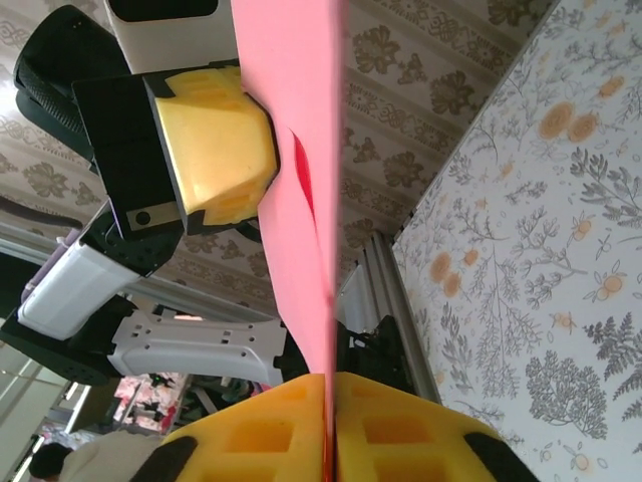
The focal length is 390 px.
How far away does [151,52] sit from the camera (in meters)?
0.156

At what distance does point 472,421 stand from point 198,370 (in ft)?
1.332

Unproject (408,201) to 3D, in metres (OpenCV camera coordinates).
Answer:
(0.153, -0.071, 0.706)

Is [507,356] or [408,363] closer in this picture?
[507,356]

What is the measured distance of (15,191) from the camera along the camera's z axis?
645mm

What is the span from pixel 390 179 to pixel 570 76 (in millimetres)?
323

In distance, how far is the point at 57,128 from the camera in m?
0.230

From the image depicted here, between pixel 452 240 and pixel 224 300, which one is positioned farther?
pixel 224 300

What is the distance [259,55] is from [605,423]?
29.7 centimetres

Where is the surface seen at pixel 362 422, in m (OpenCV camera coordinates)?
(0.007, 0.031, 0.068)

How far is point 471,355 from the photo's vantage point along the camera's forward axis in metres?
0.381

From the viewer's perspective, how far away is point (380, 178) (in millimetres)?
682

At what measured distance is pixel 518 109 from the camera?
0.460 metres

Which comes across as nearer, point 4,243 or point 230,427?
point 230,427

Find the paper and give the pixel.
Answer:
[301,121]

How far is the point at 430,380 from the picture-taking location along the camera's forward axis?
1.397 ft

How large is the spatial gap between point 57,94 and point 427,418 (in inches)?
9.46

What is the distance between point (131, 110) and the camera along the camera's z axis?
0.155 meters
